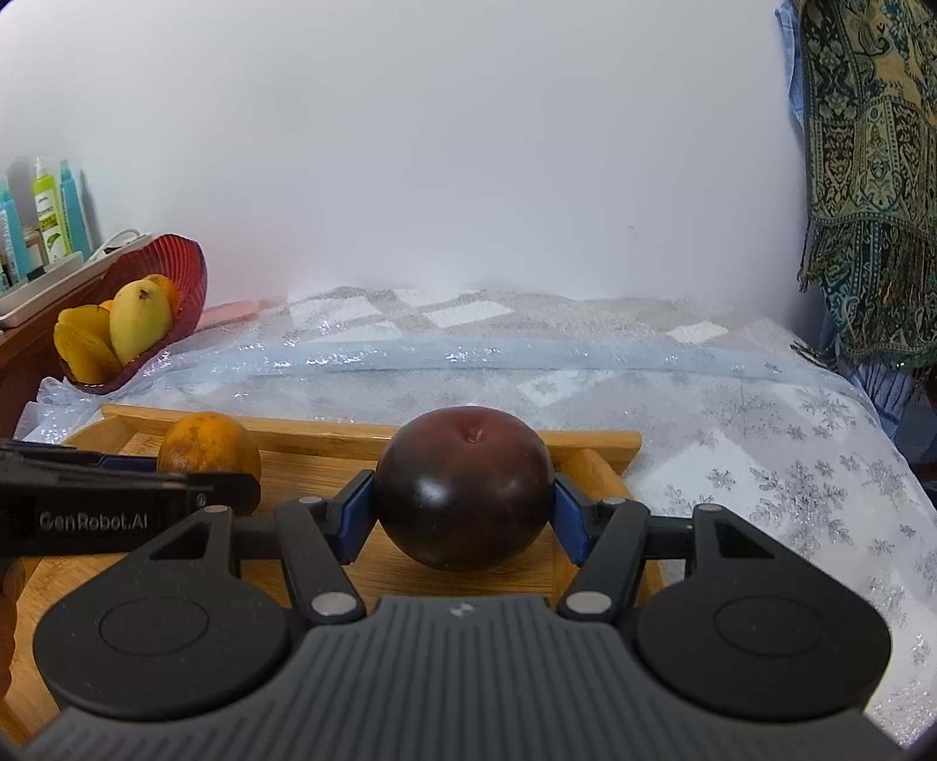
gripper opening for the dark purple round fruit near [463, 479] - 5.3 centimeters
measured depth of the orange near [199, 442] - 16.8 centimeters
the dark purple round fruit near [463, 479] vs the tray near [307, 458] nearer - the dark purple round fruit
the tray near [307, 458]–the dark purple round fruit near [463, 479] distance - 14.7 centimeters
